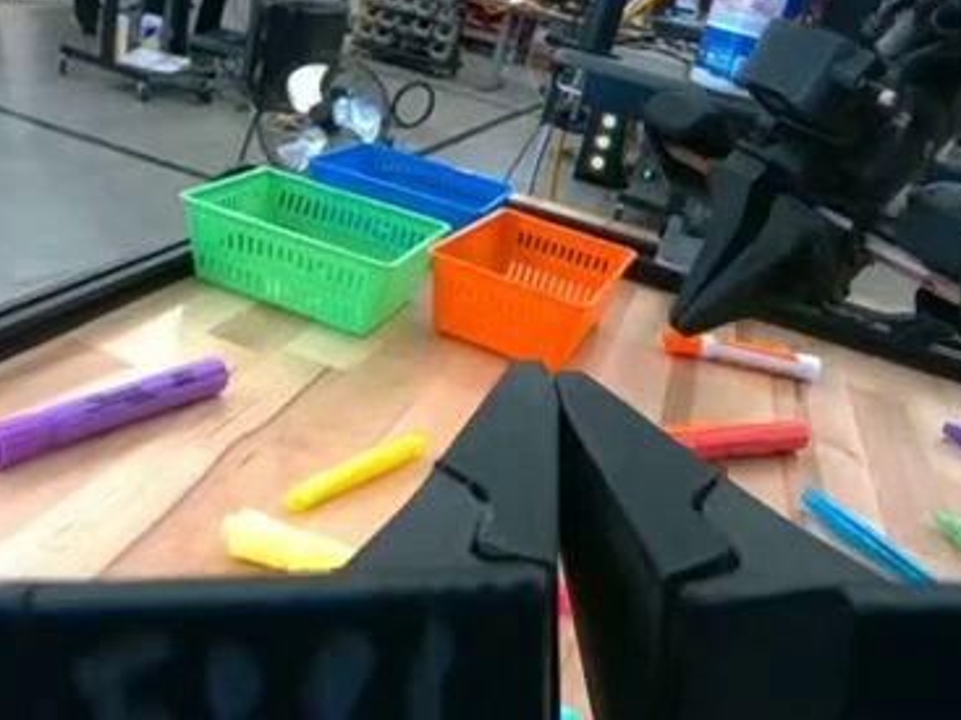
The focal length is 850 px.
left or right from the fingertips to the yellow highlighter located at column 380, row 459: left
the purple marker located at column 14, row 441 forward distance from tips along the approach axis: 0.148 m
wrist image vertical delta from the tool axis to the purple marker located at column 14, row 441: 0.100 m down
gripper lateral delta to the purple marker located at column 14, row 441: 0.169 m to the left
forward reach from the fingertips to the yellow highlighter located at column 380, row 459: 0.179 m
